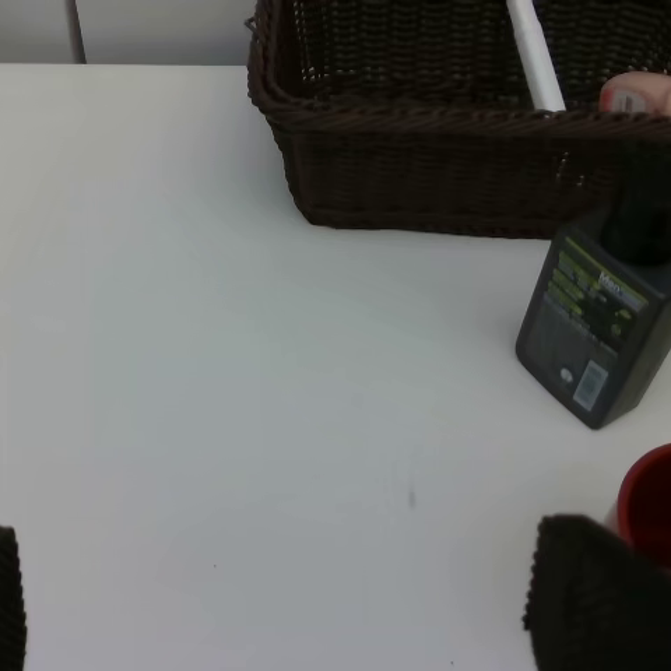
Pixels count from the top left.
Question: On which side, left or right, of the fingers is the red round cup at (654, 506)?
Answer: right

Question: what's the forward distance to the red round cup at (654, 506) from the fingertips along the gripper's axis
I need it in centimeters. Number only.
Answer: 21.0

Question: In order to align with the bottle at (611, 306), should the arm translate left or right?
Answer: right

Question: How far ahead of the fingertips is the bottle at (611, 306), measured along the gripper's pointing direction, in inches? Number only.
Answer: 10.6

